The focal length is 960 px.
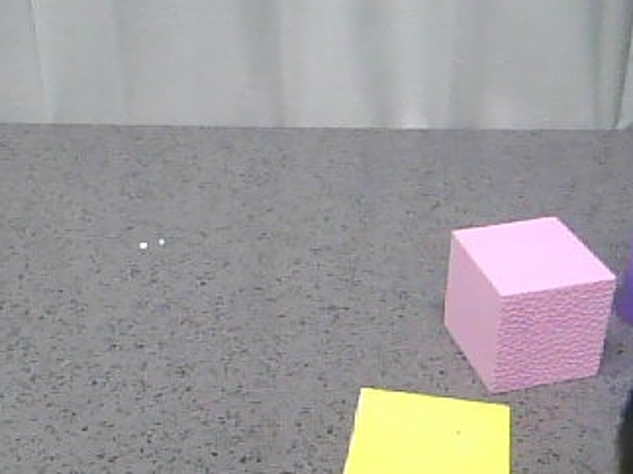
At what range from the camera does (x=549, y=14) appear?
0.71 m

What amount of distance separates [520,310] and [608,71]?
1.137 ft

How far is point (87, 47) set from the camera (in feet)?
2.37

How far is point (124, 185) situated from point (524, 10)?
12.39 inches

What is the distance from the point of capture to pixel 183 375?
49.0cm

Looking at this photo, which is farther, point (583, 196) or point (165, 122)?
point (165, 122)

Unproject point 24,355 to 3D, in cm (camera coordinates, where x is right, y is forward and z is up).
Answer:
(-15.3, 50.5, -6.2)

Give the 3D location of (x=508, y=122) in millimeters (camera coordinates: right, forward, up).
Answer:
(151, 757, 90)

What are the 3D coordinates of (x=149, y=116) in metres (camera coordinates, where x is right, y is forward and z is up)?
(-0.129, 0.753, 0.093)

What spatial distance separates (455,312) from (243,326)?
11.6 centimetres

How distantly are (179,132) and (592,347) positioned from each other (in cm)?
38.7

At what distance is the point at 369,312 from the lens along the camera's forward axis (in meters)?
0.54

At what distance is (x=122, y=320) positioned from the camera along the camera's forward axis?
1.740ft

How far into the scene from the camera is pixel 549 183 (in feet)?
2.21

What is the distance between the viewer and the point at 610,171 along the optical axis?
2.261 ft

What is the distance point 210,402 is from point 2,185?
0.930ft

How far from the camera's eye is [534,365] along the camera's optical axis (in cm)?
47.2

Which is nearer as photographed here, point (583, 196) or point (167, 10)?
point (583, 196)

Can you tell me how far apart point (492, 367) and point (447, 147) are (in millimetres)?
287

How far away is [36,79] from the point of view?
0.74m

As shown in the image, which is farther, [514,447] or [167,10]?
[167,10]

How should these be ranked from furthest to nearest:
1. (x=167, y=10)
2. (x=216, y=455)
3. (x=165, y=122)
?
(x=165, y=122)
(x=167, y=10)
(x=216, y=455)

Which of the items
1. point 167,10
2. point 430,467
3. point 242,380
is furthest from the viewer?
point 167,10
